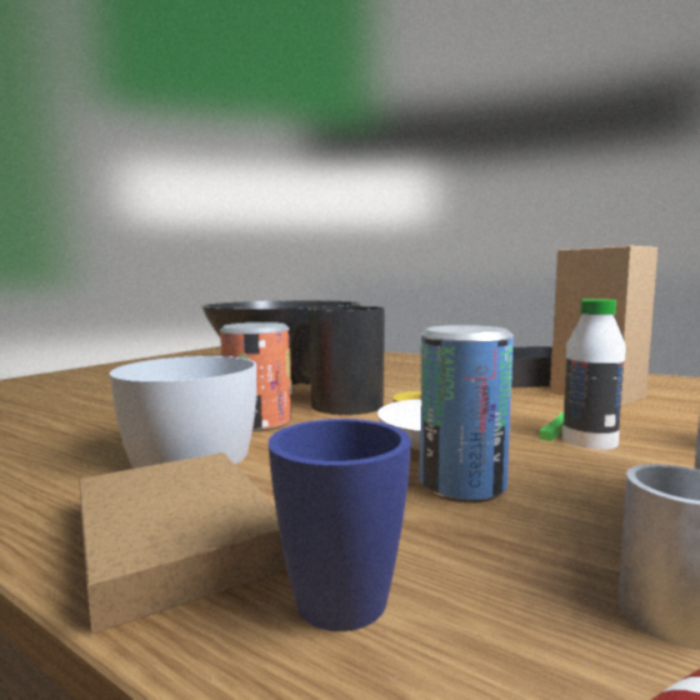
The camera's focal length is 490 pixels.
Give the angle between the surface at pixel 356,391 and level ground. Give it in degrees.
89 deg
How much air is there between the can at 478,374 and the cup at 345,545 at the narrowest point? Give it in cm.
9.6 cm
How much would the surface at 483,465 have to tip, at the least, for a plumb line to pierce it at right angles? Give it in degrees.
90 deg
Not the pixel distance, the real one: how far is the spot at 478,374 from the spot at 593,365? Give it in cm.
17.7 cm
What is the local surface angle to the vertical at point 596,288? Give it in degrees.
0 deg
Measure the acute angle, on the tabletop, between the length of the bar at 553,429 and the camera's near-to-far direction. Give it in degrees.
38 deg
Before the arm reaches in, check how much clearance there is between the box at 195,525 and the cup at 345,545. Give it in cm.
1.0 cm
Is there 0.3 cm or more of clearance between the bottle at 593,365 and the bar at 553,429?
Yes
